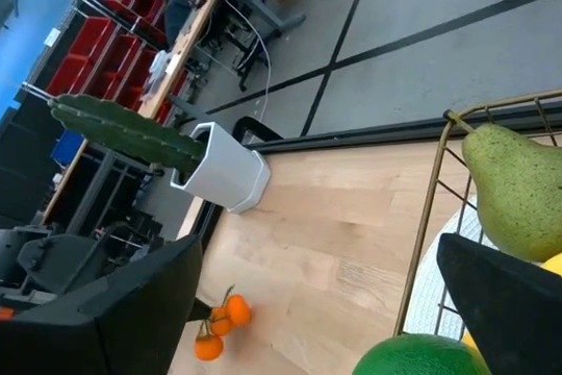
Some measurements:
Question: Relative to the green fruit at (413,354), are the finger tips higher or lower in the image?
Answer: higher

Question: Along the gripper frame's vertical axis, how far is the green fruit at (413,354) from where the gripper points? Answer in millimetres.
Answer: down by 70 mm

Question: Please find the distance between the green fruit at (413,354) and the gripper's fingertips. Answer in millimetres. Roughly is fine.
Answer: 88 mm

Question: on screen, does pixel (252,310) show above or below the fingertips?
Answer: below

